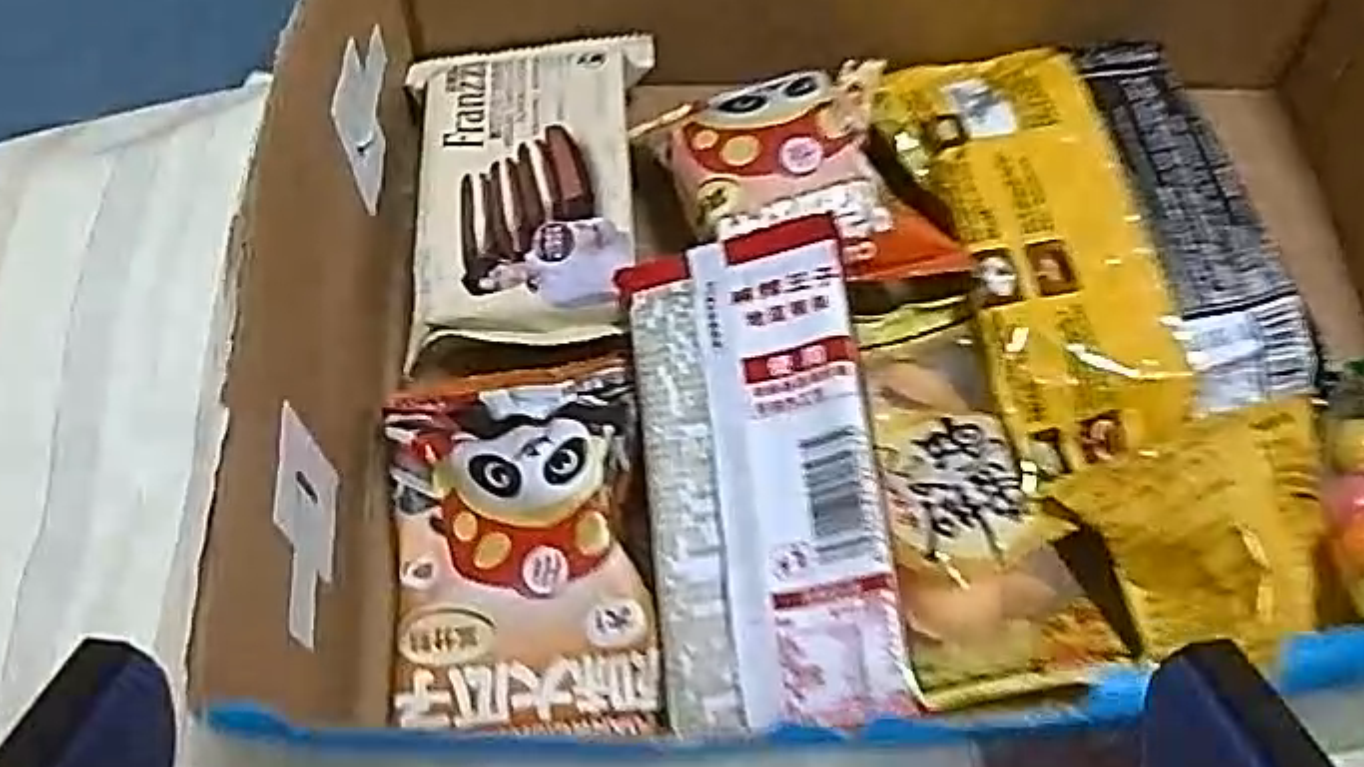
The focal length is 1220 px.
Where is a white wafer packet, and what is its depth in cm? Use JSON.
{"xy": [526, 186], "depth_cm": 35.8}
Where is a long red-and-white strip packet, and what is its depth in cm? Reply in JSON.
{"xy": [781, 476], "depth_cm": 29.0}
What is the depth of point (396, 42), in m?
0.374
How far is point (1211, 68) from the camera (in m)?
0.408
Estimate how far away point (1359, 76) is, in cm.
36.2
